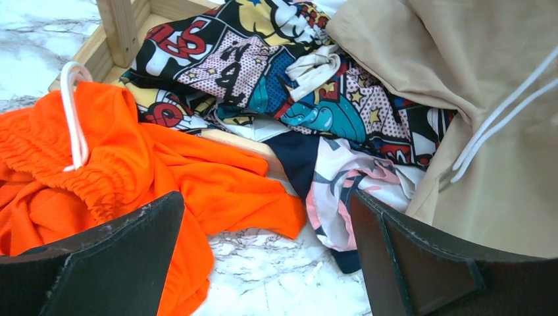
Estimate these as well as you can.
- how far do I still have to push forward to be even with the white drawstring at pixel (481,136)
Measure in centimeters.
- 11.7 cm
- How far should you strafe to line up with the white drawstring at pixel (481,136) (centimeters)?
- right: 20.8 cm
